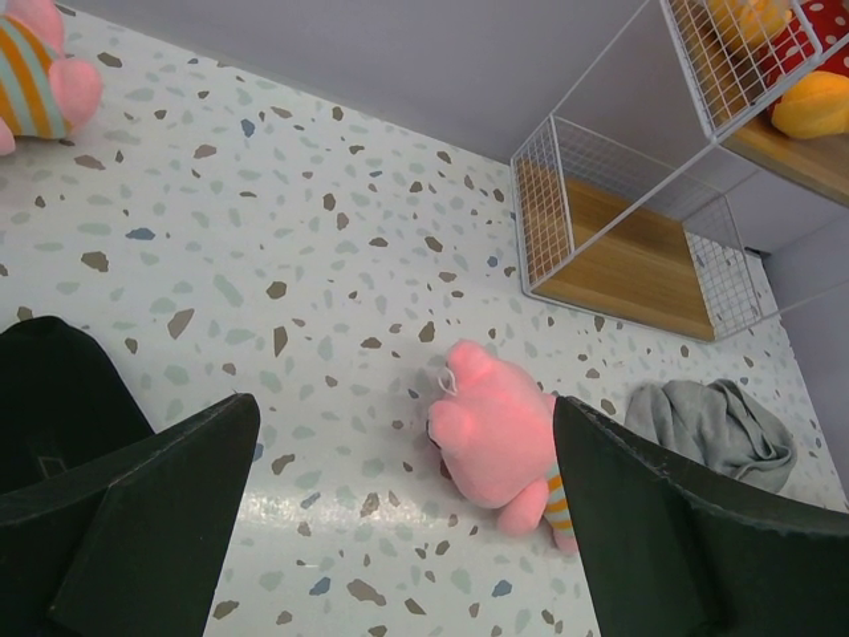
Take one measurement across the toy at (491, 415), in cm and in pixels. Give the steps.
Real span ~ 14.9 cm
Endpoints: (482, 346), (509, 534)
Span in pixels = sqrt((509 - 482)**2 + (534 - 346)**2) = 190 px
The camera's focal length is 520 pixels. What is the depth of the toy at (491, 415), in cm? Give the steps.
Distance = focal length * real span / span in pixels = 520 * 14.9 / 190 = 40.8 cm
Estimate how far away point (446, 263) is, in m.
0.53
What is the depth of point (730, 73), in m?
0.40
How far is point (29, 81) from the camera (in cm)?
34.5
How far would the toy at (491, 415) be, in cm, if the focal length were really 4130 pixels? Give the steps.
Distance = focal length * real span / span in pixels = 4130 * 14.9 / 190 = 323.9 cm
